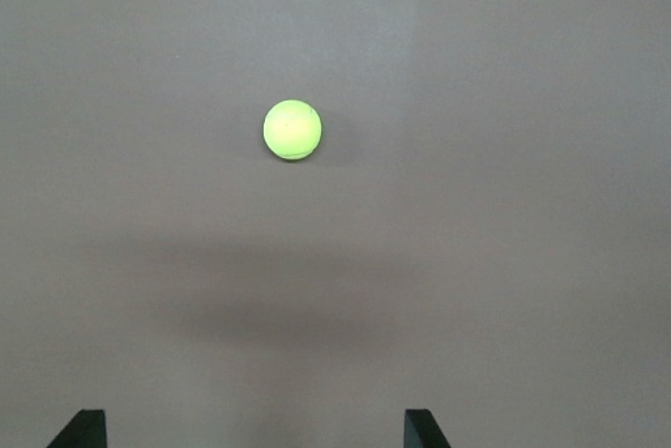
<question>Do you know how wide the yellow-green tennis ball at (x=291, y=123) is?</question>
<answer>6.5 cm</answer>
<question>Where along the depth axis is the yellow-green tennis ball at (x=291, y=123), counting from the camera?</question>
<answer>55.6 cm</answer>
